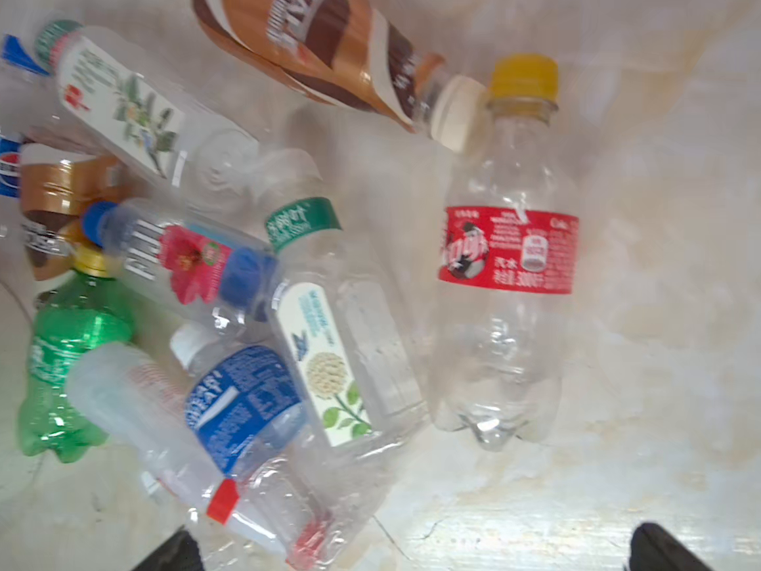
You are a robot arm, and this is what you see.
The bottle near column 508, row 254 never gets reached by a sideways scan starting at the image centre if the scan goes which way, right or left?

left

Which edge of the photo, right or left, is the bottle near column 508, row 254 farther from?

left

